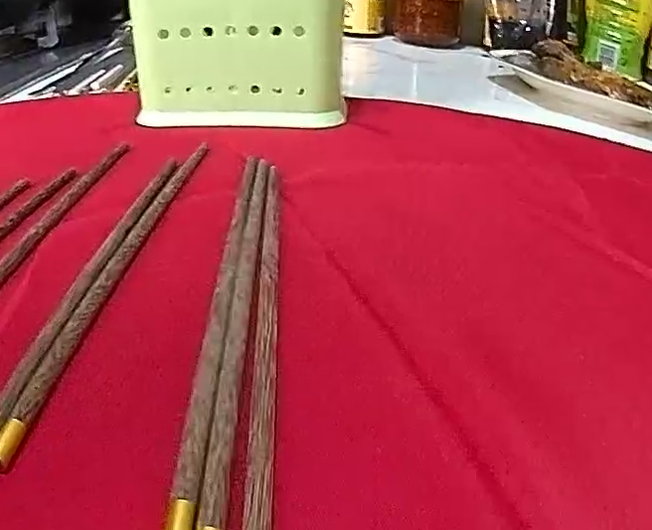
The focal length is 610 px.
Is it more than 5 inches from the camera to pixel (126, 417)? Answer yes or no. Yes
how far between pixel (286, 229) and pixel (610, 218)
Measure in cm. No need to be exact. About 18 centimetres
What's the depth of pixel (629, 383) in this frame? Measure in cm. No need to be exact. About 20 centimetres
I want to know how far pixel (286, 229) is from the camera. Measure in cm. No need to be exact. About 27 centimetres
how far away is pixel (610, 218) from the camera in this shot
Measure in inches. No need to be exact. About 13 inches
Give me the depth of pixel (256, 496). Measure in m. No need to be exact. About 0.14 metres
